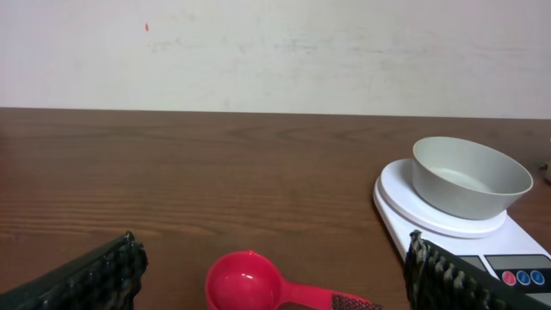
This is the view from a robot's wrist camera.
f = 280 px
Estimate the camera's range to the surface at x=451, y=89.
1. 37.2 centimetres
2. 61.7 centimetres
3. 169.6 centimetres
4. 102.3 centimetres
2

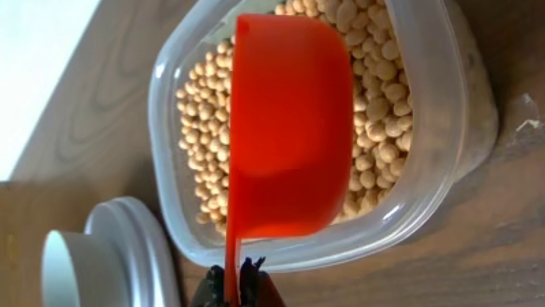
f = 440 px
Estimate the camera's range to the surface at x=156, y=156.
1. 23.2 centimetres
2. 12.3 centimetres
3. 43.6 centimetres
1

